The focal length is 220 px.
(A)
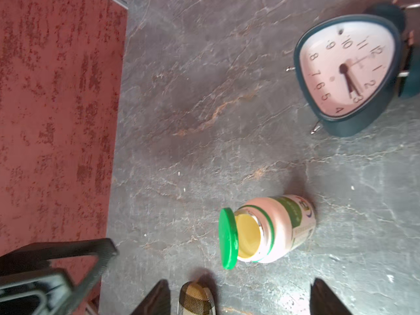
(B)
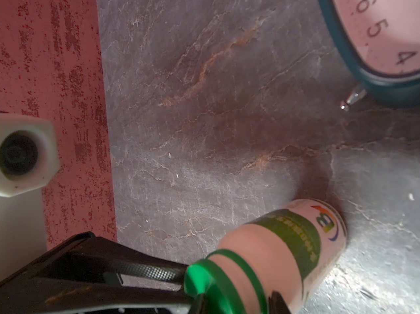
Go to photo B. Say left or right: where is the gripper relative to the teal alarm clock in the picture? left
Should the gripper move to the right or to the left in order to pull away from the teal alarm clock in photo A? left
